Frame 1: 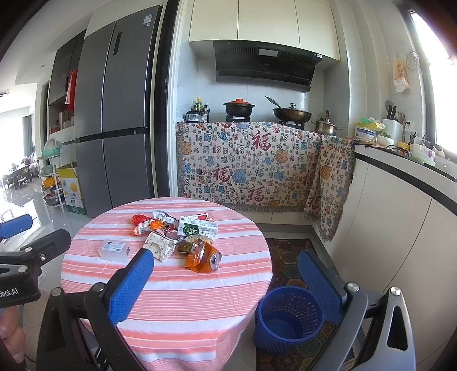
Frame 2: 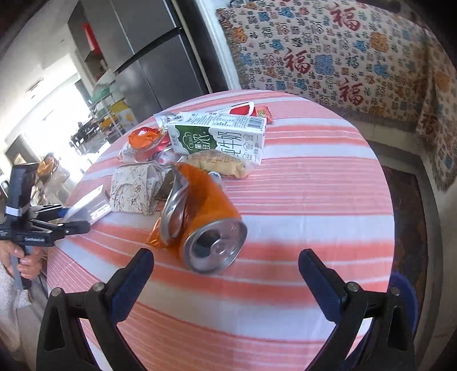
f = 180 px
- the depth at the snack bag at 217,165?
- 0.189 meters
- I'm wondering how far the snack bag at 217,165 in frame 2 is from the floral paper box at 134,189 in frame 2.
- 0.104 meters
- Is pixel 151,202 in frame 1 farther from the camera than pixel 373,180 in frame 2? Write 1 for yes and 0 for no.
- 1
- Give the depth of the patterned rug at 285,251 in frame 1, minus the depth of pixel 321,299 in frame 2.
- 0.965 meters
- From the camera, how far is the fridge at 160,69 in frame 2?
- 0.762 meters
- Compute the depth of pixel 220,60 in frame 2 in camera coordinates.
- 0.606 meters
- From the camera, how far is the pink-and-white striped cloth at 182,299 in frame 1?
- 0.288 meters
